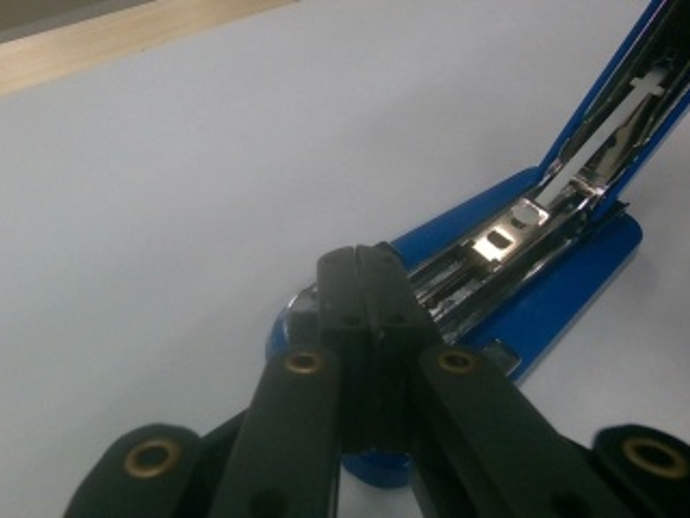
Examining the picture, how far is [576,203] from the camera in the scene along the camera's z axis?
14.8cm

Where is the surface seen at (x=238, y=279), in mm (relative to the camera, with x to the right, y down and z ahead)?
(-35, 7, 152)

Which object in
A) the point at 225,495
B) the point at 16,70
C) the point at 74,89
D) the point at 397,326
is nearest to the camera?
the point at 225,495

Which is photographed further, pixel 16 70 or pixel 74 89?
pixel 16 70

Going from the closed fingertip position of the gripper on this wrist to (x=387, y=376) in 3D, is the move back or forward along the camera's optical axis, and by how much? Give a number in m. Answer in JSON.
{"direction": "back", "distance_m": 0.034}

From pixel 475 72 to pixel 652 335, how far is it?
0.524 ft

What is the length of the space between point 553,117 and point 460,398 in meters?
0.205

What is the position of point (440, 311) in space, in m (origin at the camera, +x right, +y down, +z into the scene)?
(0.021, 0.012, 0.106)

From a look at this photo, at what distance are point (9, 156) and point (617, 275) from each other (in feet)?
0.769

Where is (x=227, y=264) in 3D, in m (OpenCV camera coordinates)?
(-0.040, 0.002, 0.156)

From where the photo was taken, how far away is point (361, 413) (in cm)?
8.1

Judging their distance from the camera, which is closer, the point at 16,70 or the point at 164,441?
the point at 164,441

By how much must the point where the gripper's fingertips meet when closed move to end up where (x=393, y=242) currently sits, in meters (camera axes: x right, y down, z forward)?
(0.015, -0.013, 0.042)

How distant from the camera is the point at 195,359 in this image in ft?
0.435

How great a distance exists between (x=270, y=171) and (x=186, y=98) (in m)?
0.066

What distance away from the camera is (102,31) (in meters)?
0.292

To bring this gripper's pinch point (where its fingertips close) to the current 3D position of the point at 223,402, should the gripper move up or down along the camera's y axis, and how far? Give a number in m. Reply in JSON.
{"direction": "down", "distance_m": 0.032}

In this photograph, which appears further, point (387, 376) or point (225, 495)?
point (387, 376)

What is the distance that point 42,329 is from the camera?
13.3 cm

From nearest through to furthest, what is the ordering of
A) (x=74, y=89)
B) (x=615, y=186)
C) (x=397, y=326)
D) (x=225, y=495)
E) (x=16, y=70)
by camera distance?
1. (x=225, y=495)
2. (x=397, y=326)
3. (x=615, y=186)
4. (x=74, y=89)
5. (x=16, y=70)

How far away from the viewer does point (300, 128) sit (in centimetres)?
20.8

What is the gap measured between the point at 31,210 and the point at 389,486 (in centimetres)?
15.3

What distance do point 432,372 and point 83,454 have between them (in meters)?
0.095

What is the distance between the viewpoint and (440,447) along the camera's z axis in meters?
0.068

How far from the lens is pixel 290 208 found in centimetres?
17.6

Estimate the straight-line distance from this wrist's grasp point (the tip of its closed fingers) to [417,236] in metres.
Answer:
0.053

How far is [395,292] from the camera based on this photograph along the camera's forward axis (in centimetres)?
9.1
